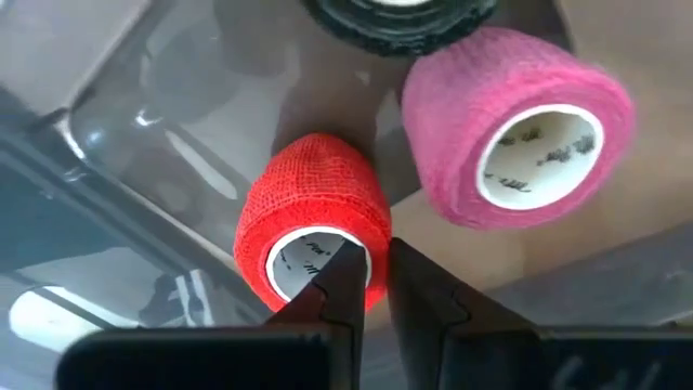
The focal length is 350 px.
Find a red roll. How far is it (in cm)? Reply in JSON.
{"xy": [316, 202], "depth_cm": 10.0}
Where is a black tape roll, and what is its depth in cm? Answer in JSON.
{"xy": [395, 30], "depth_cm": 8.2}
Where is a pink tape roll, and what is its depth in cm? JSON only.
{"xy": [521, 115], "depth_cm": 8.4}
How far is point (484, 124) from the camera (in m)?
0.085
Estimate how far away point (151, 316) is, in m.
0.231
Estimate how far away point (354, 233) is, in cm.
9.9
